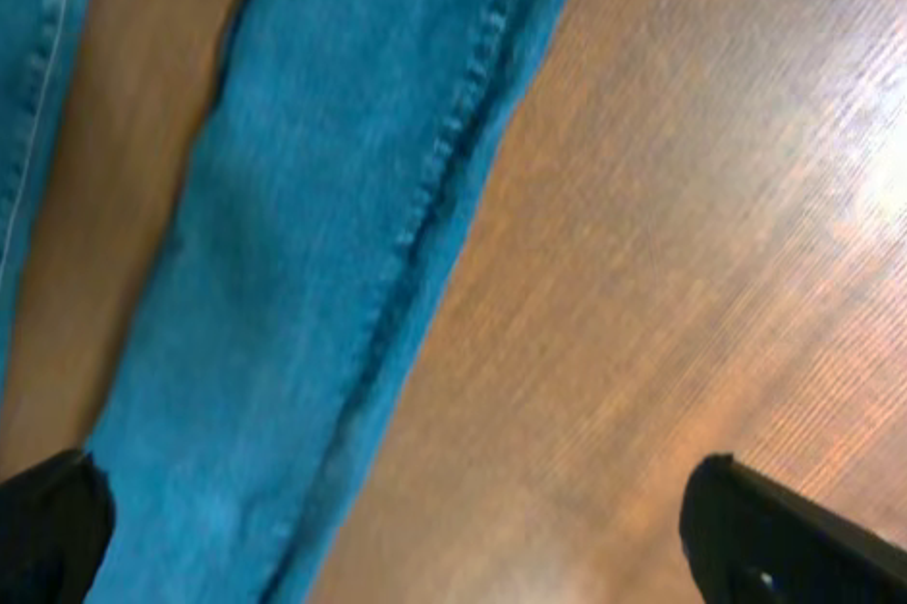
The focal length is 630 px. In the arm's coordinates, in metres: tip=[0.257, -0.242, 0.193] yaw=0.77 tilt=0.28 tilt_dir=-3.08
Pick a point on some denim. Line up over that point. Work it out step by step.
Denim: at (394, 24)
Spot straight below the gripper: (492, 224)
Gap right in the image ~ -0.044 m
Gap up in the image ~ 0.086 m
Image right, in the arm's axes = (cos(yaw), sin(yaw)) = (cos(0.77), sin(0.77)) = (0.718, 0.696)
Image up, in the arm's axes = (-sin(yaw), cos(yaw)) = (-0.696, 0.718)
Move = gap right * image right + gap up * image up = -0.044 * (0.718, 0.696) + 0.086 * (-0.696, 0.718) = (-0.091, 0.031) m
Target = tip + move = (0.257, -0.242) + (-0.091, 0.031) = (0.166, -0.211) m
Distance to move = sqrt((-0.091)**2 + 0.031**2) = 0.096 m
Lined up to begin with (within 0.02 m)? 0.096 >= 0.02, so no
